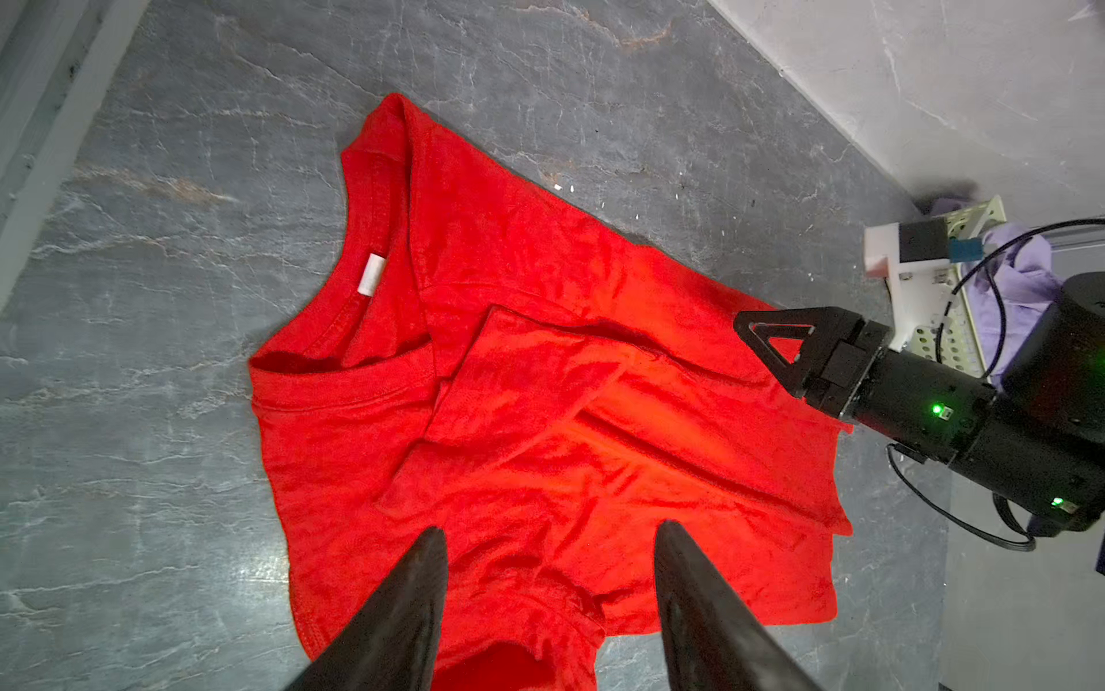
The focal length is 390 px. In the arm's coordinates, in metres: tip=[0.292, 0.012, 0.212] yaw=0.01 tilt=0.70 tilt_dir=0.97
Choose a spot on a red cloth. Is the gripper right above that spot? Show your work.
Red cloth: pixel (538, 401)
Going straight down, the gripper lands at: (424, 433)
Offset right in the image ≈ 0.086 m
Offset up in the image ≈ 0.018 m
Image right, in the arm's axes = (cos(yaw), sin(yaw)) = (cos(0.01), sin(0.01)) = (1.000, 0.010)
Image up, in the arm's axes = (-sin(yaw), cos(yaw)) = (-0.010, 1.000)
Move = offset right × image right + offset up × image up = 0.086 × (1.000, 0.010) + 0.018 × (-0.010, 1.000) = (0.086, 0.019) m
New position = tip + move = (0.292, 0.012) + (0.086, 0.019) = (0.378, 0.031) m
Distance to move = √(0.086² + 0.019²) = 0.088 m
Lined up (within 0.02 m)? 0.088 ≥ 0.02, so no
